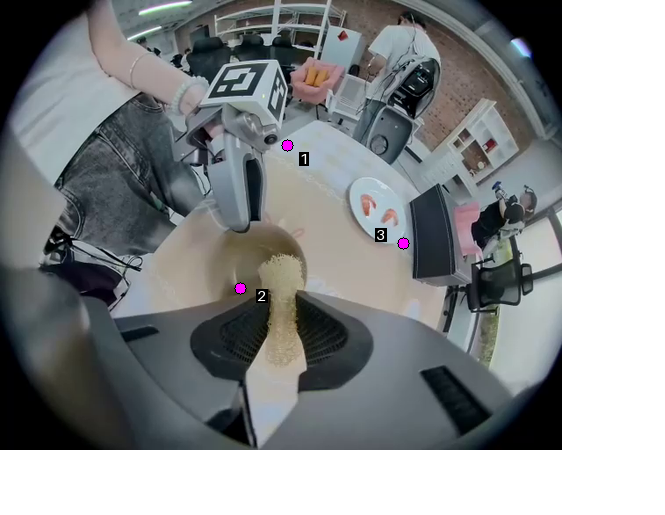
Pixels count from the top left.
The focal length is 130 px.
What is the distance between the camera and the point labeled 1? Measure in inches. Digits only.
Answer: 11.6
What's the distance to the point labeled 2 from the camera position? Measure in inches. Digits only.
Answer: 7.0
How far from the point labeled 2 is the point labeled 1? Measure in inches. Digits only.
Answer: 12.6
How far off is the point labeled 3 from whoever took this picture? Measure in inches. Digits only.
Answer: 9.1
